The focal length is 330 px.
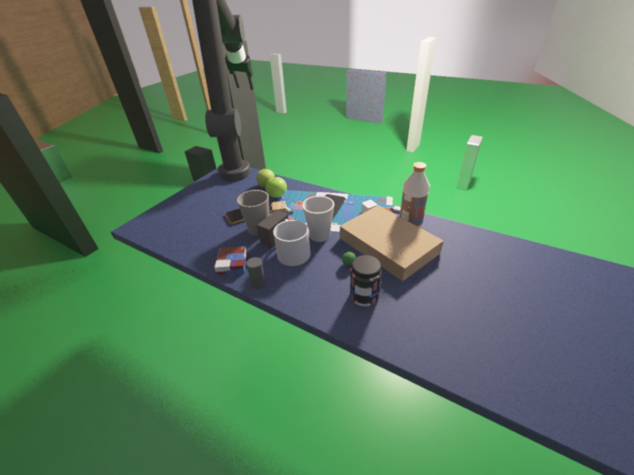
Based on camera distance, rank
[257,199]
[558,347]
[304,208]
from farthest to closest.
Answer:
[257,199] > [304,208] > [558,347]

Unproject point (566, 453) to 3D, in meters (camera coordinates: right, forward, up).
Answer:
(0.391, 0.525, -0.339)

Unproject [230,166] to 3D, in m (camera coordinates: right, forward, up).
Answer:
(-0.314, 1.212, 0.257)

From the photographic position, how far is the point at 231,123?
1.106m

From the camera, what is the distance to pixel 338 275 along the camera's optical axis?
82.7 cm

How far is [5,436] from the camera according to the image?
1.181 metres

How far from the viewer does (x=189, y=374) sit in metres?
1.334

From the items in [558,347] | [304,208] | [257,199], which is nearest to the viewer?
[558,347]

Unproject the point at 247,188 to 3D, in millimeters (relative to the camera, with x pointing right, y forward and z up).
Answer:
(-245, 1185, 175)

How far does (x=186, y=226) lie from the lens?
1017 mm

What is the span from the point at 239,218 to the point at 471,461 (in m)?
1.058

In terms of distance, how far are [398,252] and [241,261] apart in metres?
0.391

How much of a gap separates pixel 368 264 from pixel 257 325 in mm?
946

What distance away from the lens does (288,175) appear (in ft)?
8.523

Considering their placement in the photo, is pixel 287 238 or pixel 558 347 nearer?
pixel 558 347

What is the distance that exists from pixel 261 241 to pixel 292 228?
103 millimetres

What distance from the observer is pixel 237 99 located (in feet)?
6.790

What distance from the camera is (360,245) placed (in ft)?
2.869

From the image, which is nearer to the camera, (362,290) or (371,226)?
(362,290)

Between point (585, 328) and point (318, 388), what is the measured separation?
0.887 metres

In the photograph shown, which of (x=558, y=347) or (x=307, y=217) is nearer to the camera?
(x=558, y=347)

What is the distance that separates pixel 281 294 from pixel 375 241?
27.2 centimetres

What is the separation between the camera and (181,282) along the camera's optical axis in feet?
5.709
